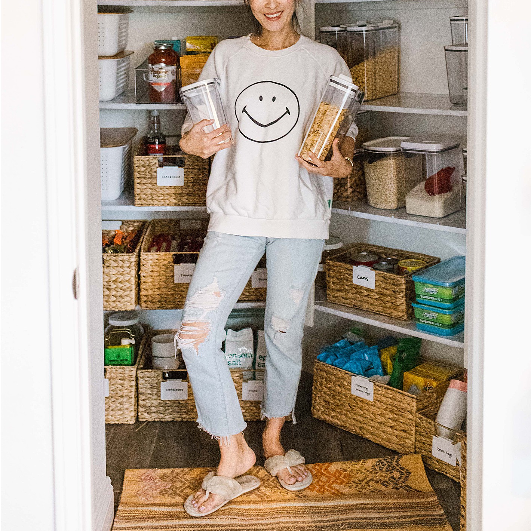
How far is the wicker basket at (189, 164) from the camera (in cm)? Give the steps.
Edge pixels: (133, 175), (208, 175)
Physical size ≈ 28.6 cm
Size in the image = 208 - 133 = 75 px
Focal length ≈ 800 px
Distance from the camera = focal length * physical size / size in the image = 800 * 28.6 / 75 = 305.1 cm
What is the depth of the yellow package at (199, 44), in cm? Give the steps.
Edge pixels: (185, 43), (217, 42)
Physical size ≈ 12.4 cm
Size in the image = sqrt((217 - 185)^2 + (43 - 42)^2) = 32 px
Distance from the camera = focal length * physical size / size in the image = 800 * 12.4 / 32 = 310.0 cm
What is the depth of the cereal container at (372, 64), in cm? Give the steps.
Edge pixels: (369, 21), (373, 99)
Physical size ≈ 28.5 cm
Size in the image = sqrt((373 - 369)^2 + (99 - 21)^2) = 78 px
Distance from the camera = focal length * physical size / size in the image = 800 * 28.5 / 78 = 292.3 cm
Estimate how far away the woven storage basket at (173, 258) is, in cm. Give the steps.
Edge pixels: (173, 219), (173, 308)
Physical size ≈ 34.3 cm
Size in the image = 308 - 219 = 89 px
Distance from the camera = focal length * physical size / size in the image = 800 * 34.3 / 89 = 308.3 cm
